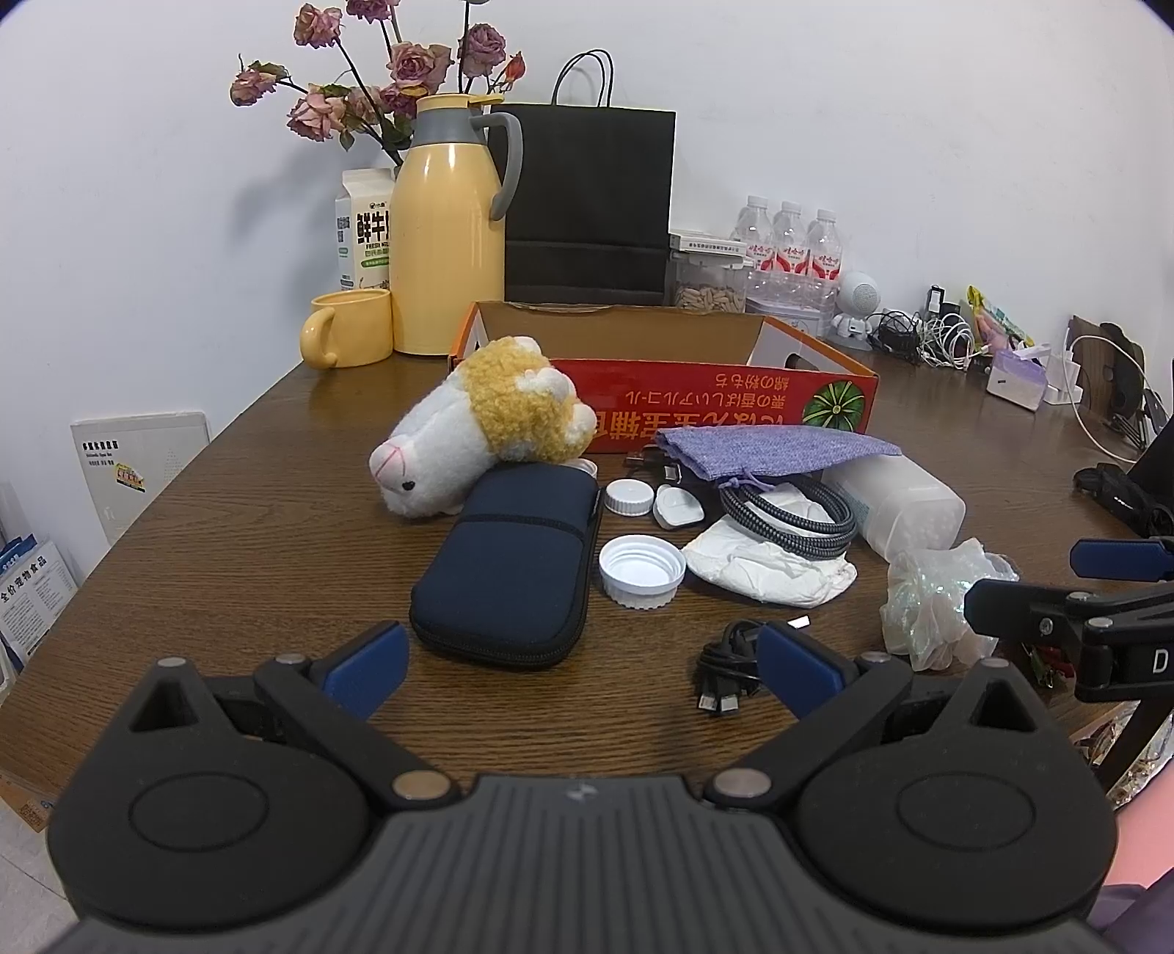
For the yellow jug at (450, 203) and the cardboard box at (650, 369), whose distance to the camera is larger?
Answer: The yellow jug.
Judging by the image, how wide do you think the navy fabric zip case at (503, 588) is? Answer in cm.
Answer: 7.0 cm.
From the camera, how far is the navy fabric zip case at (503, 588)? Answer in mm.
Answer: 224 mm.
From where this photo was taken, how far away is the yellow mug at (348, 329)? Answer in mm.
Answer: 549 mm.
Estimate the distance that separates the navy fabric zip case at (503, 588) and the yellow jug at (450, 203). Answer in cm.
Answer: 47.5 cm.
